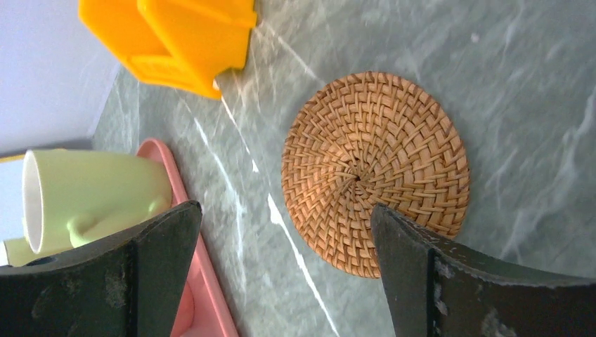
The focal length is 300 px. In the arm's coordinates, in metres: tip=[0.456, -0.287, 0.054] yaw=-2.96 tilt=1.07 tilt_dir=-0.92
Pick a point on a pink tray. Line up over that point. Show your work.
Pink tray: at (204, 317)
Where the gripper would land: (312, 203)
Error right in the picture ~ -0.133 m
Error up in the picture ~ -0.113 m
Picture right, in the arm's axes = (cos(yaw), sin(yaw)) = (cos(-2.96), sin(-2.96)) = (-0.984, -0.181)
Picture up, in the arm's axes = (-sin(yaw), cos(yaw)) = (0.181, -0.984)
Move = error right * picture right + error up * picture up = -0.133 * (-0.984, -0.181) + (-0.113) * (0.181, -0.984) = (0.110, 0.135) m
New position = tip + move = (0.456, -0.287) + (0.110, 0.135) = (0.566, -0.152) m
Length of the move = sqrt(0.110**2 + 0.135**2) = 0.174 m
Already lined up (within 0.02 m)? 0.174 >= 0.02, so no
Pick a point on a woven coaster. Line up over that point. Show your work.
Woven coaster: at (373, 150)
Where the gripper would land: (312, 203)
Error right in the picture ~ 0.034 m
Error up in the picture ~ 0.027 m
Picture right, in the arm's axes = (cos(yaw), sin(yaw)) = (cos(-2.96), sin(-2.96)) = (-0.984, -0.181)
Picture up, in the arm's axes = (-sin(yaw), cos(yaw)) = (0.181, -0.984)
Move = error right * picture right + error up * picture up = 0.034 * (-0.984, -0.181) + 0.027 * (0.181, -0.984) = (-0.029, -0.033) m
New position = tip + move = (0.456, -0.287) + (-0.029, -0.033) = (0.427, -0.320) m
Length of the move = sqrt((-0.029)**2 + (-0.033)**2) = 0.044 m
Already lined up (within 0.02 m)? 0.044 >= 0.02, so no
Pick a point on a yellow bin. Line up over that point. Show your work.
Yellow bin: at (176, 40)
Where the gripper would land: (312, 203)
Error right in the picture ~ -0.062 m
Error up in the picture ~ 0.091 m
Picture right, in the arm's axes = (cos(yaw), sin(yaw)) = (cos(-2.96), sin(-2.96)) = (-0.984, -0.181)
Picture up, in the arm's axes = (-sin(yaw), cos(yaw)) = (0.181, -0.984)
Move = error right * picture right + error up * picture up = -0.062 * (-0.984, -0.181) + 0.091 * (0.181, -0.984) = (0.077, -0.078) m
New position = tip + move = (0.456, -0.287) + (0.077, -0.078) = (0.533, -0.365) m
Length of the move = sqrt(0.077**2 + (-0.078)**2) = 0.110 m
Already lined up (within 0.02 m)? 0.110 >= 0.02, so no
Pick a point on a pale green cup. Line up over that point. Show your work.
Pale green cup: at (93, 191)
Where the gripper would land: (312, 203)
Error right in the picture ~ -0.173 m
Error up in the picture ~ 0.000 m
Picture right, in the arm's axes = (cos(yaw), sin(yaw)) = (cos(-2.96), sin(-2.96)) = (-0.984, -0.181)
Picture up, in the arm's axes = (-sin(yaw), cos(yaw)) = (0.181, -0.984)
Move = error right * picture right + error up * picture up = -0.173 * (-0.984, -0.181) + 0.000 * (0.181, -0.984) = (0.170, 0.031) m
New position = tip + move = (0.456, -0.287) + (0.170, 0.031) = (0.626, -0.256) m
Length of the move = sqrt(0.170**2 + 0.031**2) = 0.173 m
Already lined up (within 0.02 m)? 0.173 >= 0.02, so no
